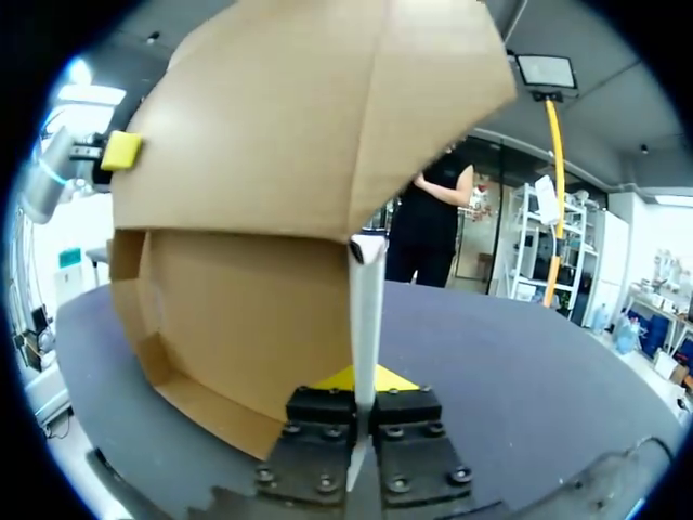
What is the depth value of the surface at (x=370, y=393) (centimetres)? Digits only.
7.2
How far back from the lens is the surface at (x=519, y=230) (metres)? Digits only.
2.849
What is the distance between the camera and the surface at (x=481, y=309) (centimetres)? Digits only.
47.6
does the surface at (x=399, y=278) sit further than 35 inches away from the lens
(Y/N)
Y
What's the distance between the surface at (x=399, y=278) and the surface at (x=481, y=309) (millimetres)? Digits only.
886
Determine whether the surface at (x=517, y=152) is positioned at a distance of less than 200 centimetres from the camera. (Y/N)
N
